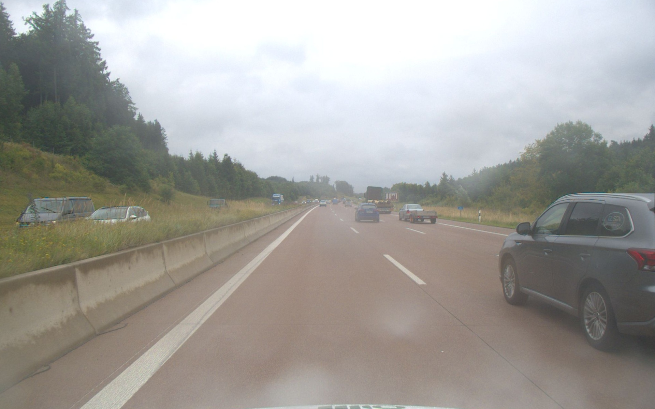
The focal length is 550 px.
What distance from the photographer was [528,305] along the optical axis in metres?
8.59

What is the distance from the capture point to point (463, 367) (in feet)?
17.2

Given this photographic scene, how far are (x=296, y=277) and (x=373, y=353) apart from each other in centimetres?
580

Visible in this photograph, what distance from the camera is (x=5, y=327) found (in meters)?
4.76

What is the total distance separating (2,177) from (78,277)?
204 feet

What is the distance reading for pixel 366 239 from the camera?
23332 mm

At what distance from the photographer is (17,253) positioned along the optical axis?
6.04 meters

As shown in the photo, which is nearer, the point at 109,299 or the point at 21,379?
the point at 21,379

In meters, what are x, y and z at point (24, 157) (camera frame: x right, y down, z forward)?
(-37.71, -5.09, 67.23)

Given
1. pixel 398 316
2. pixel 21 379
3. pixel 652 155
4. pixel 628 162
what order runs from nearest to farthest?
pixel 21 379 < pixel 398 316 < pixel 652 155 < pixel 628 162

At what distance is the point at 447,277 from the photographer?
38.2 ft

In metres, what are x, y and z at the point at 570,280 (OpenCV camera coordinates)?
(2.88, 0.92, 6.68)

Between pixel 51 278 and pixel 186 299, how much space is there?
10.8ft

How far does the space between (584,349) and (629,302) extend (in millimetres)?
759

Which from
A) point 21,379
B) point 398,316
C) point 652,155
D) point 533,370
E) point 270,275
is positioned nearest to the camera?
point 21,379

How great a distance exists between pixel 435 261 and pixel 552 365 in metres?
9.55

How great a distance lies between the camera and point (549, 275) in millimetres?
7329

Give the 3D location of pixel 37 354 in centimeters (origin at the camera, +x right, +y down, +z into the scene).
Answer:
(-268, 133, 501)

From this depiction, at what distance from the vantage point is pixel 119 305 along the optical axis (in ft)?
23.4

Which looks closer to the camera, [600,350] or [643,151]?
[600,350]

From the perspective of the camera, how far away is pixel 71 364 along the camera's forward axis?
5.28m

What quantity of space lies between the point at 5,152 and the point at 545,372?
76.0 m

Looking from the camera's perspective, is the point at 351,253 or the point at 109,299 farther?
the point at 351,253
